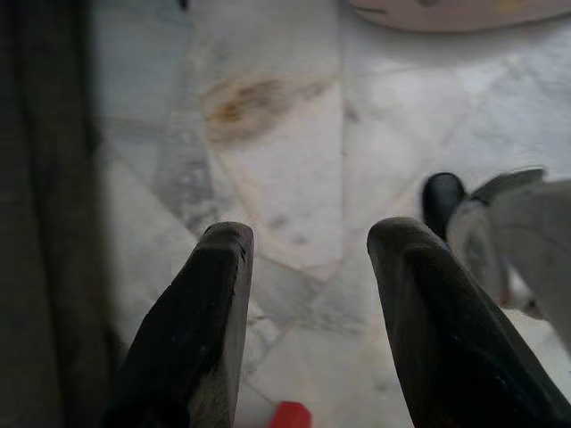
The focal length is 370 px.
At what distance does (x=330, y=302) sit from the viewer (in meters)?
0.633

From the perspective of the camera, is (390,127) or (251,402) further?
(251,402)

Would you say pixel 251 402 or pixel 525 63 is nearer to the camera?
pixel 525 63

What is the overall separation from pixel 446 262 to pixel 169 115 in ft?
2.189

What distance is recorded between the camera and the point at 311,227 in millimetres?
624

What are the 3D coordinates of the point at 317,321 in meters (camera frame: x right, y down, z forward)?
(0.051, 0.193, 0.642)

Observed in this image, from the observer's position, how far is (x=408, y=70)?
0.570 m

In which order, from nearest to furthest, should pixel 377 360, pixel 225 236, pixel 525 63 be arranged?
1. pixel 225 236
2. pixel 525 63
3. pixel 377 360

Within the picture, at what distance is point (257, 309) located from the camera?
26.01 inches

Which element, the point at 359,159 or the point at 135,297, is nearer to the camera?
the point at 359,159

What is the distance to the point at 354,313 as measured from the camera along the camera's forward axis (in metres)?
0.627

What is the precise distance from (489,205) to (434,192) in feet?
0.985

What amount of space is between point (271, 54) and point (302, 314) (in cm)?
45.1

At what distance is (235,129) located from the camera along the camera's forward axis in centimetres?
63.4

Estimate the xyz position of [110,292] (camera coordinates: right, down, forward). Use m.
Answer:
(-0.354, 0.159, 0.720)

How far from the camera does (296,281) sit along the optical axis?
0.640 metres

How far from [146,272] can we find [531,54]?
29.15 inches

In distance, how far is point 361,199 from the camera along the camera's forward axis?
1.977ft

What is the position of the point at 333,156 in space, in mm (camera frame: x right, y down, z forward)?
(75, -93, 606)

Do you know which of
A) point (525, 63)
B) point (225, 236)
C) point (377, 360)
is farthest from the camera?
point (377, 360)

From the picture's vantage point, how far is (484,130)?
21.96 inches

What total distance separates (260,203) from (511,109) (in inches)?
16.61
